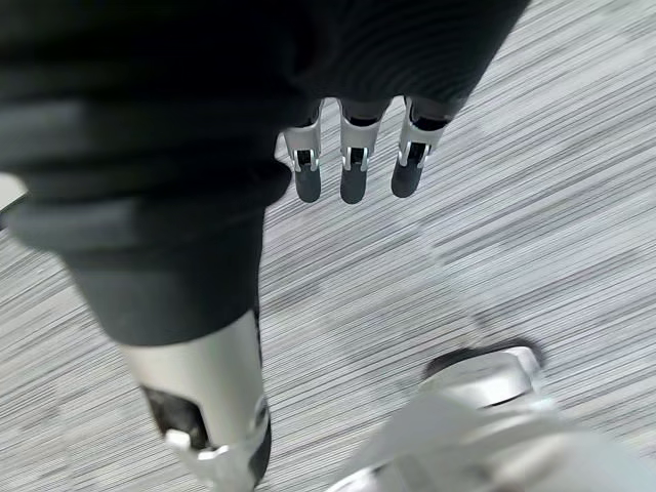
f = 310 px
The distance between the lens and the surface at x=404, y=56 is 6.4 centimetres.
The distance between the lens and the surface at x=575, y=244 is 49.1 centimetres.
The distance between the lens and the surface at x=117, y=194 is 5.0 centimetres.
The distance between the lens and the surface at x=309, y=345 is 58.0 centimetres.
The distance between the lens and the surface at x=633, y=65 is 50.7 centimetres.
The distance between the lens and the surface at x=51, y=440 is 69.2 centimetres.
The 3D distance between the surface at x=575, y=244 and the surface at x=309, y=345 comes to 47.5 centimetres.
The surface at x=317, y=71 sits 6.2 centimetres from the camera.
